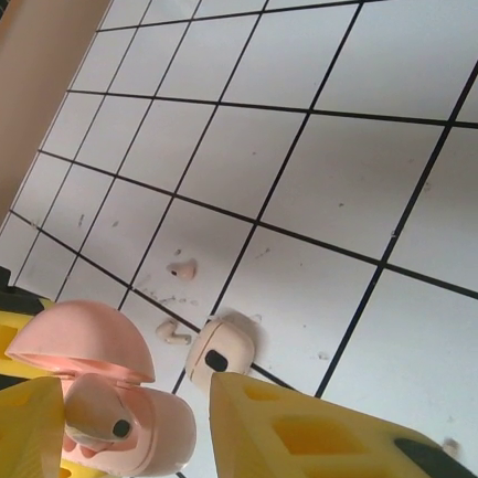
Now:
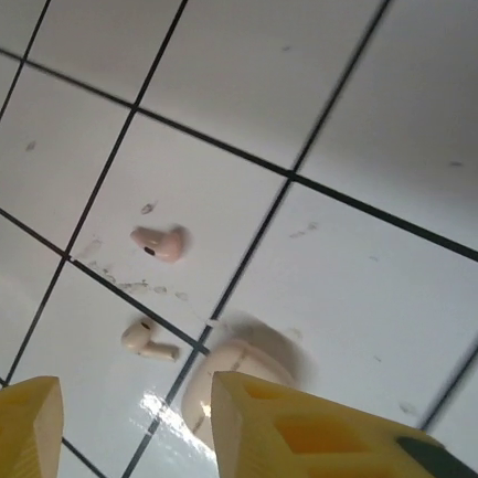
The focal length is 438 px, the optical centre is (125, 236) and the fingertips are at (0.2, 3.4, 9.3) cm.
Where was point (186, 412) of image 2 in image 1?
[186, 365]
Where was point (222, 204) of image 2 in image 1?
[218, 244]
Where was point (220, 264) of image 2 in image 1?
[216, 280]
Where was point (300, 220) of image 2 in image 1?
[261, 247]
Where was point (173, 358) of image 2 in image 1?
[187, 342]
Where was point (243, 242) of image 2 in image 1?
[229, 265]
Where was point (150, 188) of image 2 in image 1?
[180, 240]
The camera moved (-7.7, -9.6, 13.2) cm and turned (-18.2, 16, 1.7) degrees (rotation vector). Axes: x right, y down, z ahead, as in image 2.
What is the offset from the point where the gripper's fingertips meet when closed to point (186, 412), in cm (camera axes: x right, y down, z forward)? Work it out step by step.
Same point in image 1: (186, 365)
Lens distortion: small
With the camera's turn undone = (186, 365) rotated by (18.2, -16, -1.7) degrees = (64, 221)
Parallax in y = 221 - 412 = -191 px
Pixels from centre = 221 - 236 = -15 px
Depth = (focal length * move down - pixels from centre * move ahead) / parallax = (438 * (-9.6) - (-15) * 13.2) / (-191) = (-4204.8 - (-198)) / (-191) = -4006.8 / (-191) = 21.0 cm
Right of the camera = (x - centre x) * depth / focal length = (186 - 125) * 21.0 / 438 = 2.9 cm
Down from the camera = (y - centre y) * depth / focal length = (412 - 236) * 21.0 / 438 = 8.4 cm
Offset = (right, down, depth) - fingertips = (2.9, 8.4, 21.0) - (0.2, 3.4, 9.3) = (2.7, 5.0, 11.7) cm
Is that point where the fingertips would close? no
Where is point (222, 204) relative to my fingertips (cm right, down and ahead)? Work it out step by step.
Same point in image 1: (218, 244)
Lens distortion: small
With the camera's turn undone = (218, 244) rotated by (18.2, -16, -1.7) degrees = (93, 100)
Parallax in x = 93 - 222 = -129 px
Pixels from centre = 93 - 125 = -32 px
Depth = (focal length * move right - pixels from centre * move ahead) / parallax = (438 * (-7.7) - (-32) * 13.2) / (-129) = (-3372.6 - (-422.4)) / (-129) = -2950.2 / (-129) = 22.9 cm
Right of the camera = (x - centre x) * depth / focal length = (222 - 125) * 22.9 / 438 = 5.1 cm
Down from the camera = (y - centre y) * depth / focal length = (204 - 236) * 22.9 / 438 = -1.7 cm
Offset = (right, down, depth) - fingertips = (5.1, -1.7, 22.9) - (0.2, 3.4, 9.3) = (4.9, -5.1, 13.6) cm
Is that point where the fingertips would close? no
